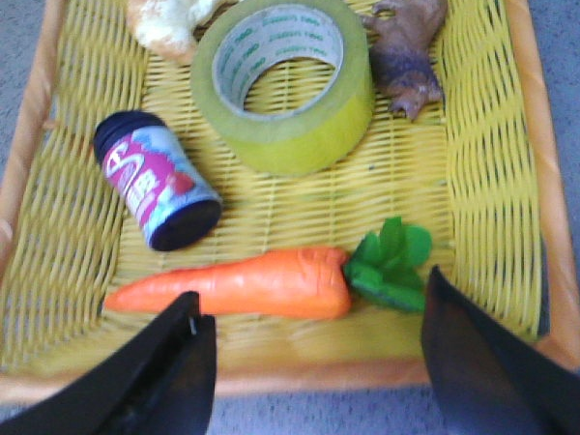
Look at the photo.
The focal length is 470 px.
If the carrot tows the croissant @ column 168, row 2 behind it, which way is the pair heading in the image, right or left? right
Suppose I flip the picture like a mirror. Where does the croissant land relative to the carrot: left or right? right
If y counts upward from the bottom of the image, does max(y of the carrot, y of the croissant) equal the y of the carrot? no
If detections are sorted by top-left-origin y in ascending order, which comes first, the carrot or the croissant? the croissant
